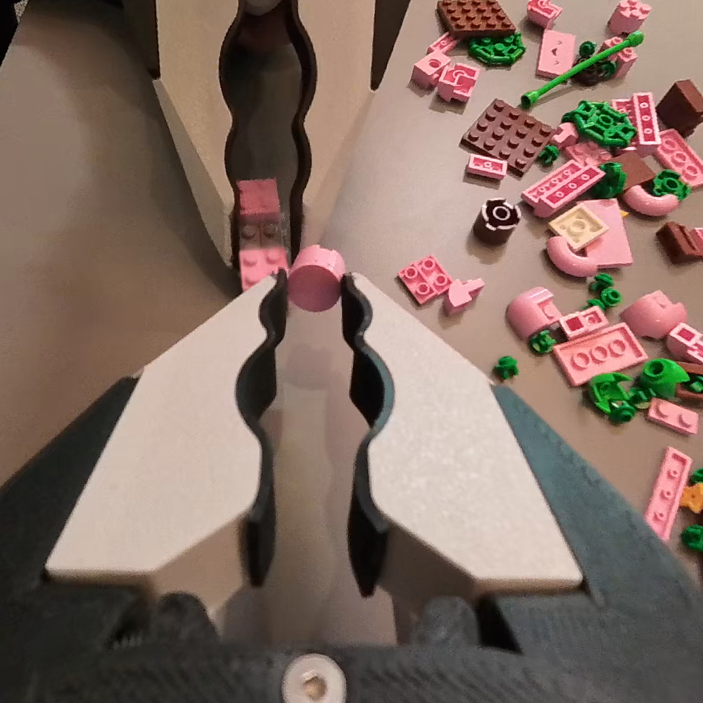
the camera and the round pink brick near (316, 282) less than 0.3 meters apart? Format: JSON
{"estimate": true}

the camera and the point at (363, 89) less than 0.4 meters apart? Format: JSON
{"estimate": true}

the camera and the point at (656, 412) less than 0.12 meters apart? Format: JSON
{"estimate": false}

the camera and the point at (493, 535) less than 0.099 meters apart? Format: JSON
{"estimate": true}

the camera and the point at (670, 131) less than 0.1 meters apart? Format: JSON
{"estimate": false}

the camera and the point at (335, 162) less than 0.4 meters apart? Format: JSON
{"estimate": true}

